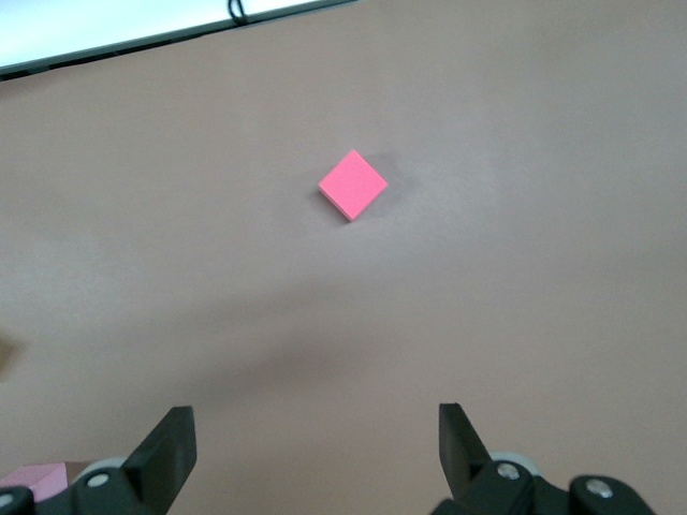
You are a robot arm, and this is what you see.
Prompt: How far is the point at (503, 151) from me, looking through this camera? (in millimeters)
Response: 552

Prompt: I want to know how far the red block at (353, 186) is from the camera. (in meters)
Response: 0.495

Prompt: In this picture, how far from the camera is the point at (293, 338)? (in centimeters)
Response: 56.3

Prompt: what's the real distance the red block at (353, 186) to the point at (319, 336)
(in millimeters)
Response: 208

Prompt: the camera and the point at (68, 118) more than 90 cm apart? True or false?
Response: false

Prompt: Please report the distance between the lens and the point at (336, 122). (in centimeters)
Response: 55.1

